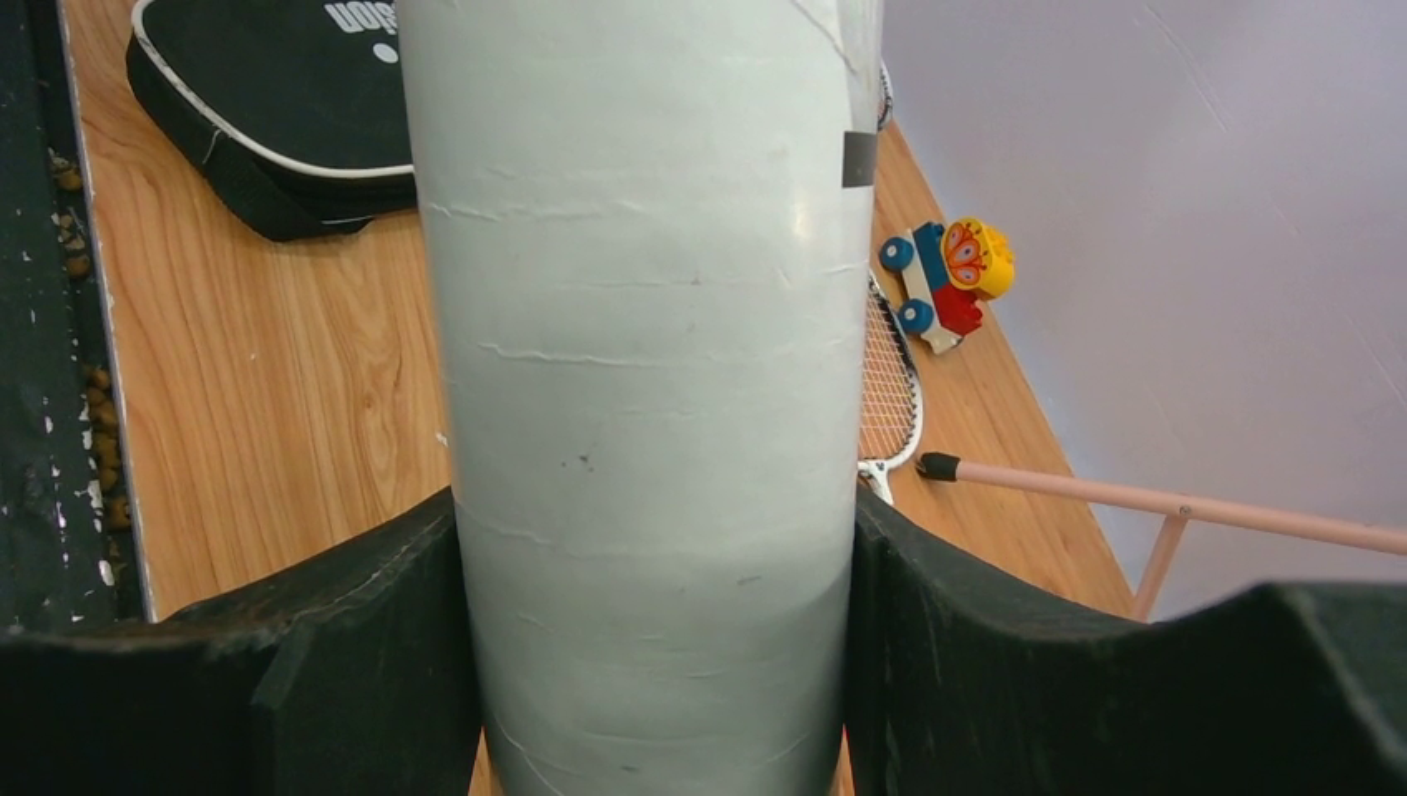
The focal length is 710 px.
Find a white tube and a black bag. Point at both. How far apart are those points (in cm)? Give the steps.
White tube: at (647, 224), depth ≈ 7.1 cm
Black bag: at (261, 75), depth ≈ 27.1 cm
Difference in the image plane ≈ 19.4 cm
Depth difference = 27.1 - 7.1 = 20.0 cm
Total distance = √(difference in the image plane² + depth difference²) = √(19.4² + 20.0²) = 27.9 cm
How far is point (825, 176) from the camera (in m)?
0.077
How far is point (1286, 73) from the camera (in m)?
0.568
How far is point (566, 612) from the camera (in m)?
0.084
